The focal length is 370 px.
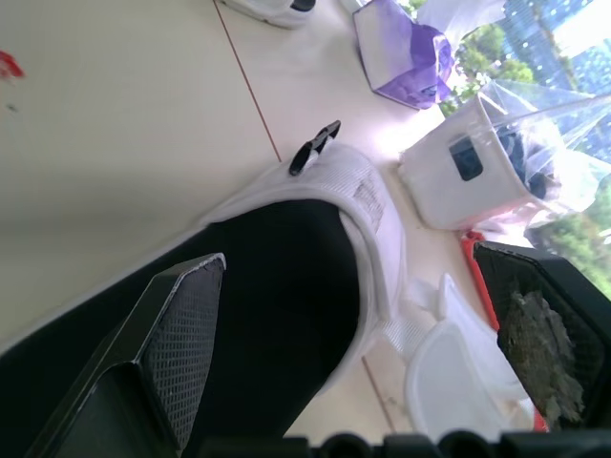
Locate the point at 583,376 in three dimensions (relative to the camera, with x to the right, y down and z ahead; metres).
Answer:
(0.046, 0.024, 0.061)

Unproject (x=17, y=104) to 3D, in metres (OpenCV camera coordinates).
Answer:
(-0.115, -0.052, 0.145)

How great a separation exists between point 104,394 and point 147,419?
0.035 ft

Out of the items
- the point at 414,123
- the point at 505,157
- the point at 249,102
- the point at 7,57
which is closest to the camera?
the point at 7,57

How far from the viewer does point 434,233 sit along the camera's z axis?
452 millimetres

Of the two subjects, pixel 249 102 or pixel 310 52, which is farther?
pixel 310 52

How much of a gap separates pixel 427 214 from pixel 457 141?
3.48 inches

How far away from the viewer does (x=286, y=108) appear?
0.290m

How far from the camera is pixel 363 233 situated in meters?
0.167

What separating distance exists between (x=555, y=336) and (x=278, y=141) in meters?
0.221

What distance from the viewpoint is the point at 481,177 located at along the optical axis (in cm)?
38.7

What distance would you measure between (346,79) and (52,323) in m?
0.394

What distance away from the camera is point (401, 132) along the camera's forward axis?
498mm

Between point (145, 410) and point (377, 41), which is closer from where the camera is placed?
point (145, 410)

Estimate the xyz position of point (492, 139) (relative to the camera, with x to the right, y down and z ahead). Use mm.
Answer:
(189, -96, 373)

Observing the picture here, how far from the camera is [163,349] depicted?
0.216 ft

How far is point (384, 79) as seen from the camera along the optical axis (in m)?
0.467

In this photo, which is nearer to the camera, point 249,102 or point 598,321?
point 598,321

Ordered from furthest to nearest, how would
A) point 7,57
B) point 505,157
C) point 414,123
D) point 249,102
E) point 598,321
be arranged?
point 414,123 → point 505,157 → point 249,102 → point 7,57 → point 598,321

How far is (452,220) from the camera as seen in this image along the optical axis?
42.2 cm

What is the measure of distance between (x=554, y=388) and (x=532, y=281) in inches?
0.79

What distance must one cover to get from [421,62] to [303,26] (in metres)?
0.164

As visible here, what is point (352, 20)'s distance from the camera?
510 mm
